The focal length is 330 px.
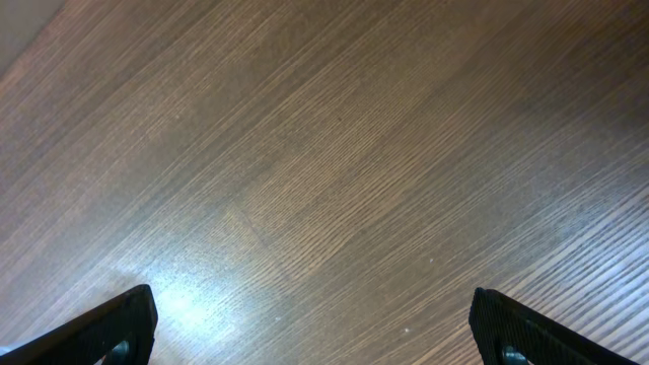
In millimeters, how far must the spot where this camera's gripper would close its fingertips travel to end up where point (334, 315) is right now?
232

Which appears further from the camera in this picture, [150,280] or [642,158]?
[150,280]

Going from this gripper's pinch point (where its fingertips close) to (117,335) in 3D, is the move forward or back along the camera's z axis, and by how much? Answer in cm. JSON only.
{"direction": "back", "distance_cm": 1.9}

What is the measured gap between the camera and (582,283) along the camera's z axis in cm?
27.3

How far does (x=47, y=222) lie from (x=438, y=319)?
421 mm

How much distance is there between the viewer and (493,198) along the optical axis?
28.5cm

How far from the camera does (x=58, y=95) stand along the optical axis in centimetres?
35.9

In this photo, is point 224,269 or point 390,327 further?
point 224,269

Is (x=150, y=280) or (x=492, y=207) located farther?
(x=150, y=280)

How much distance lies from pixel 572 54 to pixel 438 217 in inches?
7.01

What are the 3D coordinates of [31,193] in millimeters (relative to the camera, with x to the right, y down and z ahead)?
(-323, 13, 363)

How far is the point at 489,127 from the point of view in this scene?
0.940 feet

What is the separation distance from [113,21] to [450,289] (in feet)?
1.427

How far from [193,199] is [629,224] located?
388mm

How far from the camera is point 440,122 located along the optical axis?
0.293m

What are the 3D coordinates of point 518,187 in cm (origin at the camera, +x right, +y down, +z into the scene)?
(17.0, 0.5, 28.2)

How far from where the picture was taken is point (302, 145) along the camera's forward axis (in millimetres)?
314

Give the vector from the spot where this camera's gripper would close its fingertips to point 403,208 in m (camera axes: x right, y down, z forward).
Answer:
(0.074, -0.010, 0.203)

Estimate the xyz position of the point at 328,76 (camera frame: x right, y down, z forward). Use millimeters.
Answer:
(6, -99, 310)

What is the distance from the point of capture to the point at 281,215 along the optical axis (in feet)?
1.039

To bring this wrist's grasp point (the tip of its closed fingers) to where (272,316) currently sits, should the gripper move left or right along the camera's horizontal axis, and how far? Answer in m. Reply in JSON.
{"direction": "left", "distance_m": 0.047}

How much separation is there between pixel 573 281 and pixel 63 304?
0.503m

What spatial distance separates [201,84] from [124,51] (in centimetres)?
9.8

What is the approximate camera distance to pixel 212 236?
32.8 cm

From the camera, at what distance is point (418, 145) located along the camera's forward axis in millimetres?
296
